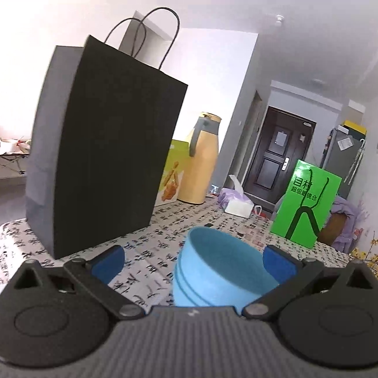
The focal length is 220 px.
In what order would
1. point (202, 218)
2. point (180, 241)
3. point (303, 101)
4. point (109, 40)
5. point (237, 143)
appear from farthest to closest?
point (303, 101), point (237, 143), point (109, 40), point (202, 218), point (180, 241)

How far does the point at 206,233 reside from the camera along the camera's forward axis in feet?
0.995

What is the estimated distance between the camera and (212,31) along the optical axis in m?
2.863

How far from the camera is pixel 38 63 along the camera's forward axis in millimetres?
1622

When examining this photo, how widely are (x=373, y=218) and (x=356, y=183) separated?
1091 mm

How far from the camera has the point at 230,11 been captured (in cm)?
217.7

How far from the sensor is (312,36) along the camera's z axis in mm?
1975

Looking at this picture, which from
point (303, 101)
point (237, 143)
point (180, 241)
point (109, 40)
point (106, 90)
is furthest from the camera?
point (303, 101)

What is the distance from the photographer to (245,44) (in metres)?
2.670

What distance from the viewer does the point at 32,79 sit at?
1663mm

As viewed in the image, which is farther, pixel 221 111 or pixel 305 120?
pixel 305 120

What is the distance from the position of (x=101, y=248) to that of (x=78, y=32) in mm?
2657

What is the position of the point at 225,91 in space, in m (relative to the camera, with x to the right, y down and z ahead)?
(0.518, -1.424, 2.909)

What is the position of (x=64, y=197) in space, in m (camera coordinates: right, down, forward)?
(-0.179, 0.012, 0.277)

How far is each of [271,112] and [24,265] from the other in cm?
550.0

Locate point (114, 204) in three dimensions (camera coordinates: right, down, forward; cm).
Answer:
(-13.6, 2.8, 37.9)

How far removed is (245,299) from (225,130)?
9.865ft

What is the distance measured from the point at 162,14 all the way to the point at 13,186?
320.5cm

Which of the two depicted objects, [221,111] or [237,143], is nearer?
[221,111]

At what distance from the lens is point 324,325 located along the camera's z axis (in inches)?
1.74

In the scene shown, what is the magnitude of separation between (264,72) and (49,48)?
3.643m

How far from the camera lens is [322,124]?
423.7cm

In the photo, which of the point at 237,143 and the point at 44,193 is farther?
the point at 237,143
